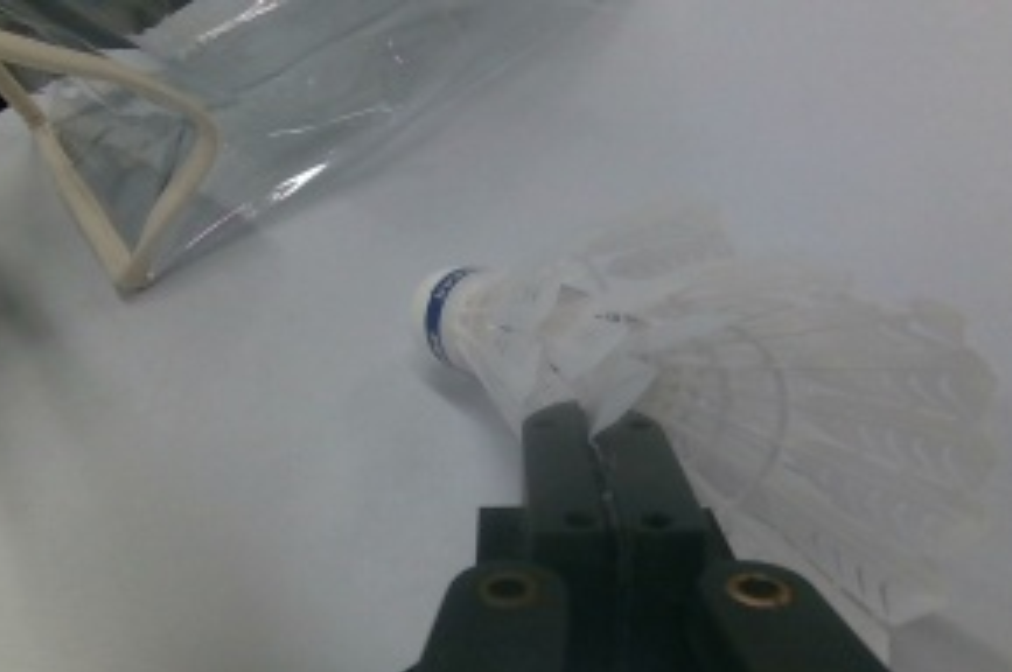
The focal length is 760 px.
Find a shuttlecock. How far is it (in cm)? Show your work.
Pixel: (688, 372)
Opposite edges: (552, 260), (976, 520)
Apparent size = √((976 - 552)² + (520 - 260)²) = 497 px
Actual size ≈ 9.6 cm
Depth = focal length × actual size / apparent size = 760 × 9.6 / 497 = 14.7 cm
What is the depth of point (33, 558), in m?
0.206
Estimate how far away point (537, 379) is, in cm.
14.9
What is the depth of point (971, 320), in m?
0.164
